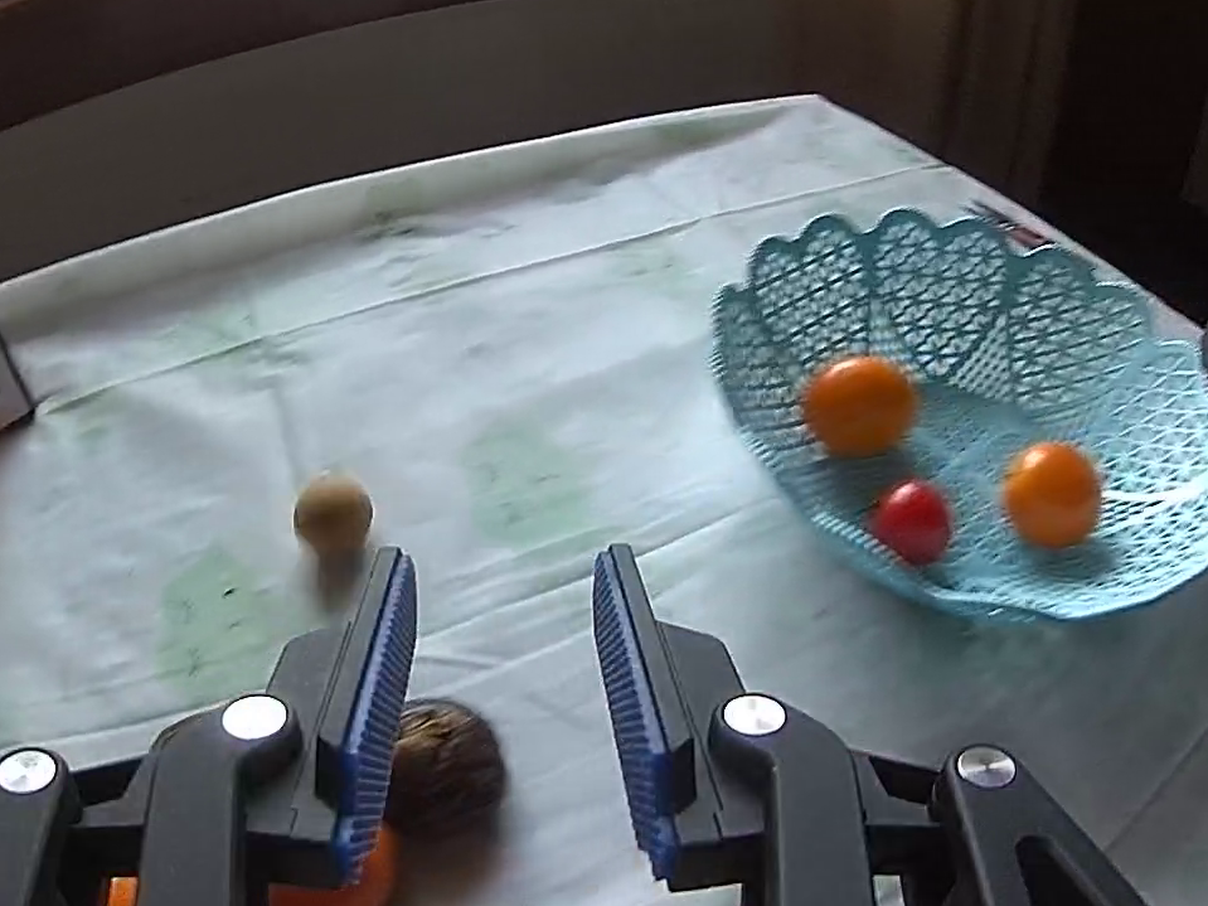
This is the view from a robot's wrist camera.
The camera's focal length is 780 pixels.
**Estimate the small round brown-yellow fruit located at 333,509's real width, not how big it looks in the image.
[A] 0.016 m
[B] 0.053 m
[C] 0.096 m
[D] 0.029 m**
D

**Give an estimate of the distance between the small round brown-yellow fruit located at 333,509 and the small red tomato located at 913,521.
[A] 0.195 m
[B] 0.090 m**
A

**Depth of the light blue lattice basket located at 1018,350 from the viewer?
[A] 0.178 m
[B] 0.295 m
[C] 0.065 m
[D] 0.107 m**
B

